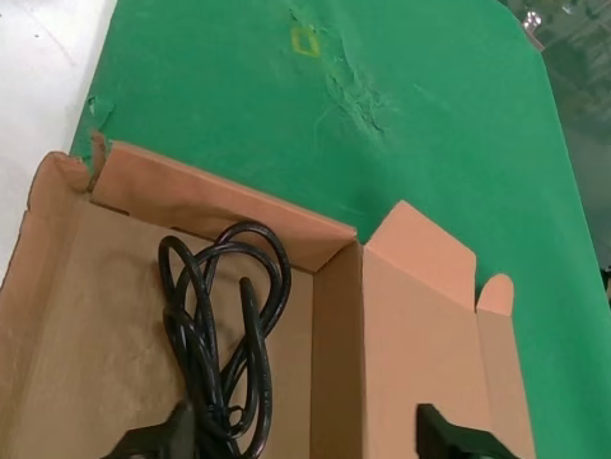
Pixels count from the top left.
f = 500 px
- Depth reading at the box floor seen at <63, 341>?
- Seen from the camera, the box floor seen at <63, 341> lies at a depth of 10.5 inches.
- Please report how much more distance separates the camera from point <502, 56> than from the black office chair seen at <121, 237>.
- This image doesn't seem to have a black office chair in it.
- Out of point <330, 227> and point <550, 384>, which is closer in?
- Between point <330, 227> and point <550, 384>, the one closer to the camera is point <330, 227>.
